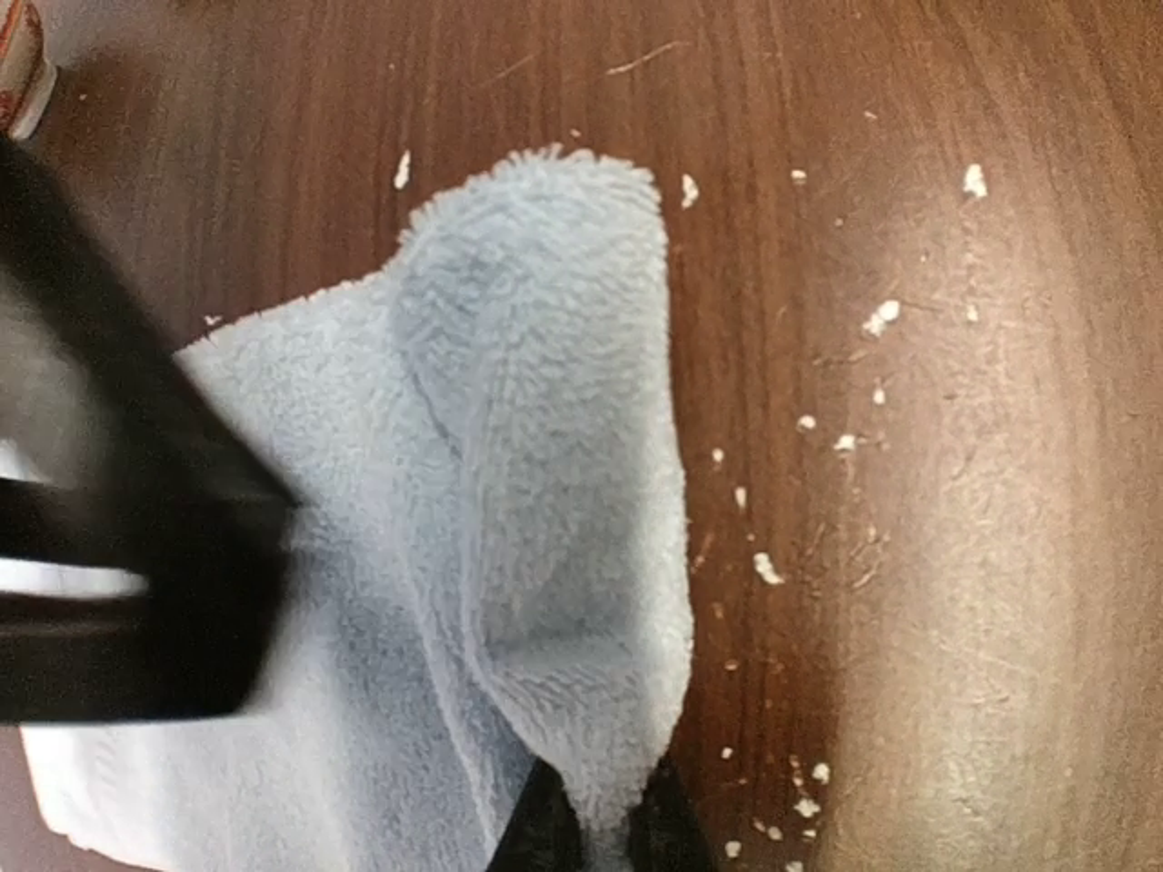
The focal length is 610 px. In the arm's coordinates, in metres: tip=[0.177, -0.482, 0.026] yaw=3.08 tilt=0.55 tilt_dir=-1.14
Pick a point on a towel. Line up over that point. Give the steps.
Towel: at (462, 404)
Going straight down, the gripper lands at: (603, 771)
Error right in the image ~ -0.025 m
Error up in the image ~ 0.063 m
Image right, in the arm's axes = (cos(yaw), sin(yaw)) = (cos(3.08), sin(3.08)) = (-0.998, 0.062)
Image up, in the arm's axes = (-sin(yaw), cos(yaw)) = (-0.062, -0.998)
Move = error right * image right + error up * image up = -0.025 * (-0.998, 0.062) + 0.063 * (-0.062, -0.998) = (0.021, -0.064) m
Target = tip + move = (0.177, -0.482) + (0.021, -0.064) = (0.198, -0.546) m
Distance to move = sqrt(0.021**2 + (-0.064)**2) = 0.067 m
Lined up already (within 0.02 m)? 0.067 >= 0.02, so no
